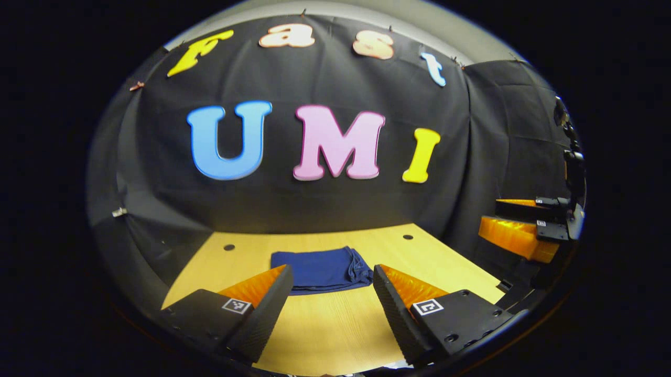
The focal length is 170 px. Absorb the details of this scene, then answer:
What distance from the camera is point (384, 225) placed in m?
0.780

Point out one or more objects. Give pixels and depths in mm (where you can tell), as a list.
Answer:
- wooden table (335,324)
- dark blue jeans (322,269): 540 mm

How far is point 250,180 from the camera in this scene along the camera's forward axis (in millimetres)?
555

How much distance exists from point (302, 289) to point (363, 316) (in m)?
0.206

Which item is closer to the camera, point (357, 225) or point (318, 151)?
point (318, 151)

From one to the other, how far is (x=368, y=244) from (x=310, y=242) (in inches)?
10.30

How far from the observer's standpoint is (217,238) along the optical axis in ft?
2.162

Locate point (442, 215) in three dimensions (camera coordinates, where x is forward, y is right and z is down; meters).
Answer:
(0.815, 0.613, 0.154)

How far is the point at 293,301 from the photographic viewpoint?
376 millimetres

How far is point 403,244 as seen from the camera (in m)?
0.685

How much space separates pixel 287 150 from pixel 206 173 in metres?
0.335

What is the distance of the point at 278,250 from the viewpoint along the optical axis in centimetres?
65.3

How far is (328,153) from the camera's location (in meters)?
0.583

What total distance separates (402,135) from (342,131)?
0.855 ft

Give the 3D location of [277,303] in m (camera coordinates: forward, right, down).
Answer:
(0.082, -0.038, 0.083)

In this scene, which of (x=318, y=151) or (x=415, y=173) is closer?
(x=318, y=151)

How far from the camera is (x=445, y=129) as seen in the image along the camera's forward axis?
2.119 ft
